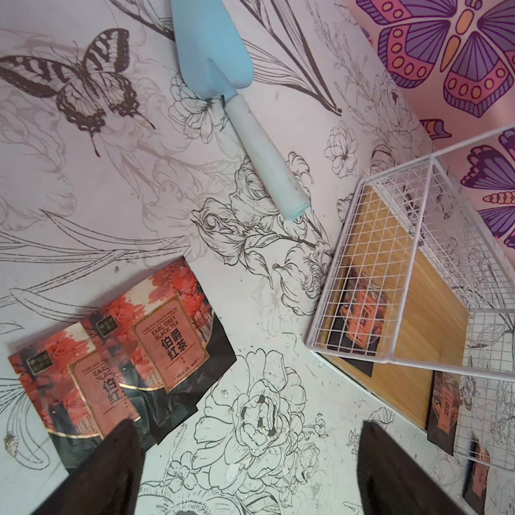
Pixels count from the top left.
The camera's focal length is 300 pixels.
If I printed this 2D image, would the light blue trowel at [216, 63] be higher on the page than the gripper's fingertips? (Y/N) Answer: Y
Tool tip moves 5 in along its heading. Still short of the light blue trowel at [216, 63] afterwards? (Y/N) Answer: Y
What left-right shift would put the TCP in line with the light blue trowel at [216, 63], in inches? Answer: left 1.1
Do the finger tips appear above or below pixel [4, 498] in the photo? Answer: above
